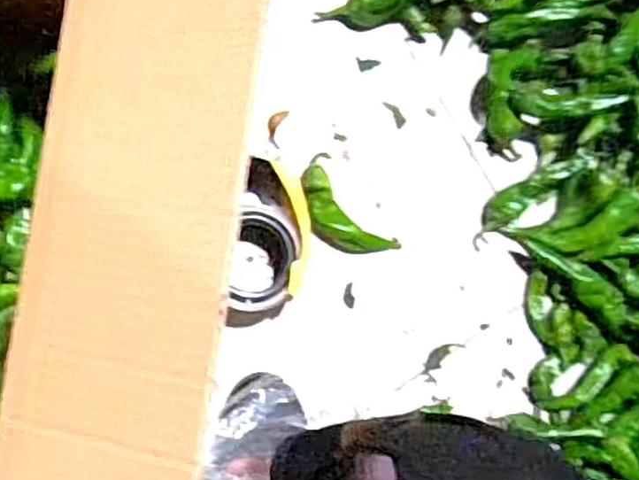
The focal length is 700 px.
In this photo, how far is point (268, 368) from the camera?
0.623m

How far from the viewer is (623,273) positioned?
0.672m

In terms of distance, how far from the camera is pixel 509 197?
2.219 feet

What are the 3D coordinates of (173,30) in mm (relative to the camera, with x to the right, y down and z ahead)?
(-61, -85, 291)

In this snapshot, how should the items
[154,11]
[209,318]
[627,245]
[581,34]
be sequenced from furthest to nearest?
[581,34] → [627,245] → [154,11] → [209,318]

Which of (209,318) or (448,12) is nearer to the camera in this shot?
(209,318)

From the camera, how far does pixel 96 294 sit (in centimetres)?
27.8

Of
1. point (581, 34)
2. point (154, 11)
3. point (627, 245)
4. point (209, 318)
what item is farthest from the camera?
point (581, 34)

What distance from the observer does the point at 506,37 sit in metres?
0.693

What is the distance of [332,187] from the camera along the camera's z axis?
2.158ft

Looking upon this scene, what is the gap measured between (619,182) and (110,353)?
21.21 inches

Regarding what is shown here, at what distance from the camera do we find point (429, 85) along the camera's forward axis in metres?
0.690

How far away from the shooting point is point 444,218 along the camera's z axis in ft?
2.230

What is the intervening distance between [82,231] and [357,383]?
1.368 feet

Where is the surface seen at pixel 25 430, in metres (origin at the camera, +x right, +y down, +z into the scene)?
(-0.123, 0.080, 0.276)

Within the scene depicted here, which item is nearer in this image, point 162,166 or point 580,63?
point 162,166

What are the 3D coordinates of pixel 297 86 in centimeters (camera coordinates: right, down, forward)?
(-2.2, -14.0, 66.2)

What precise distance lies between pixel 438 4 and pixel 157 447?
0.518 meters

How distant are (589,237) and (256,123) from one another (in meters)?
0.324

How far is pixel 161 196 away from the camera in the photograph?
0.910 ft

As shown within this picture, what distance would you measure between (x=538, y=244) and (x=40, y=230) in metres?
0.508

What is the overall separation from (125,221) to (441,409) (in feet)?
1.486

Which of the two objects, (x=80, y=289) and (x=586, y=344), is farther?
(x=586, y=344)
